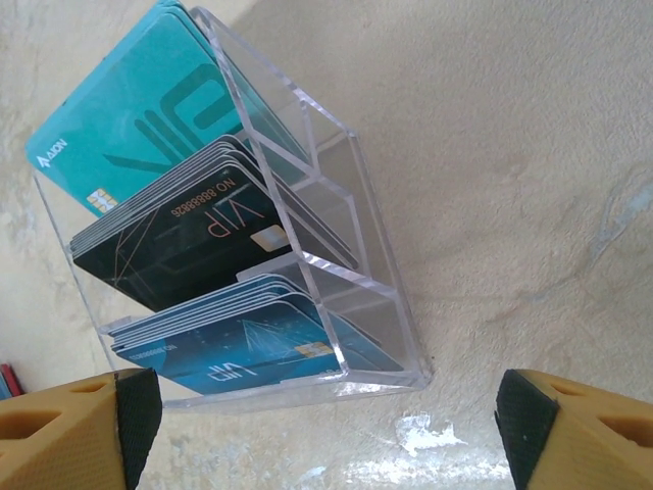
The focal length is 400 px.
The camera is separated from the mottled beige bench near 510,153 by 120 mm.
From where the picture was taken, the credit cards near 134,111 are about 117 mm away.
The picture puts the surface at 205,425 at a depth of 197 mm.
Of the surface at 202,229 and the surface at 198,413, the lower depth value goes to the surface at 202,229.
